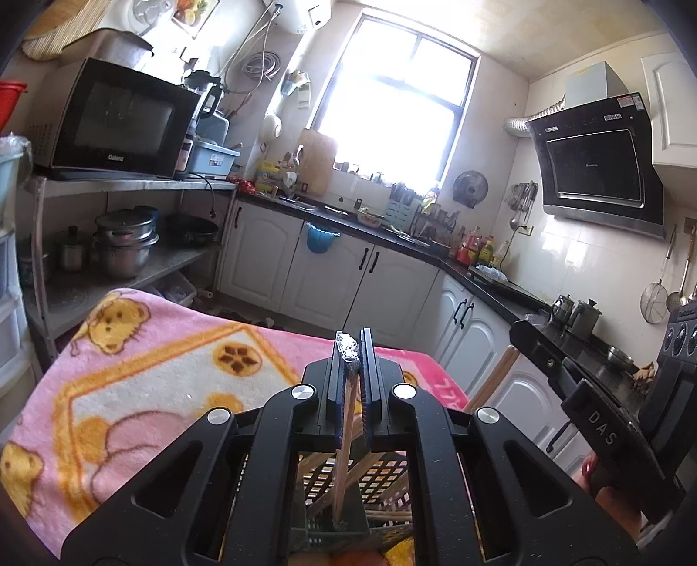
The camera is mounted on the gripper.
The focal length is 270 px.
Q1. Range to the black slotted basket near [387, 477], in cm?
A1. The distance from the camera to the black slotted basket near [387, 477] is 21.2 centimetres.

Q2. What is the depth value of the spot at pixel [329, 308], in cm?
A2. The spot at pixel [329, 308] has a depth from the camera of 157.9 centimetres.

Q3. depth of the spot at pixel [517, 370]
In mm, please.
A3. From the viewpoint of this photo, the spot at pixel [517, 370] is 682 millimetres away.

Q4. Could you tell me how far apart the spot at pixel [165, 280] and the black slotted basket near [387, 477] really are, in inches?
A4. From the spot at pixel [165, 280] to the black slotted basket near [387, 477] it is 47.9 inches.

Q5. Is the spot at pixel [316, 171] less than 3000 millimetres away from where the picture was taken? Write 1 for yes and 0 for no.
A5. 1

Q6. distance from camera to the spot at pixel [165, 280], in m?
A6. The spot at pixel [165, 280] sits 1.032 metres from the camera.

